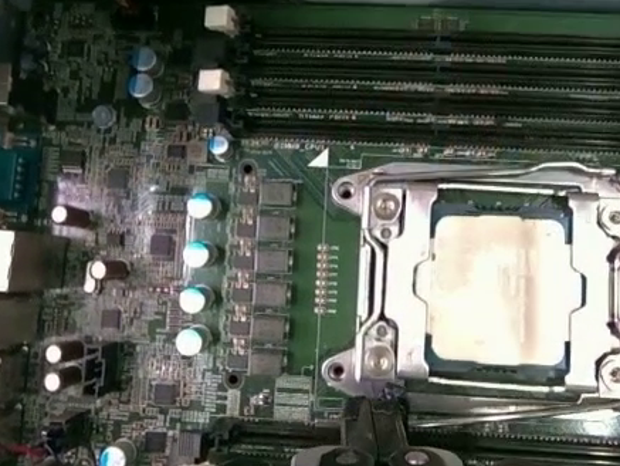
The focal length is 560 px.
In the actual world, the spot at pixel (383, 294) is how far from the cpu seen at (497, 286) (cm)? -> around 3.4 cm
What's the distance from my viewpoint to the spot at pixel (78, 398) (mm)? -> around 184 mm
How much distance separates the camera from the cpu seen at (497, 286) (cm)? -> around 16.6 cm
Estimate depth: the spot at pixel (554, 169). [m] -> around 0.172 m
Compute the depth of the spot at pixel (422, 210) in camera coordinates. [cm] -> around 17.1 cm
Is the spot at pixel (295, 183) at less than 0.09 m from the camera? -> no
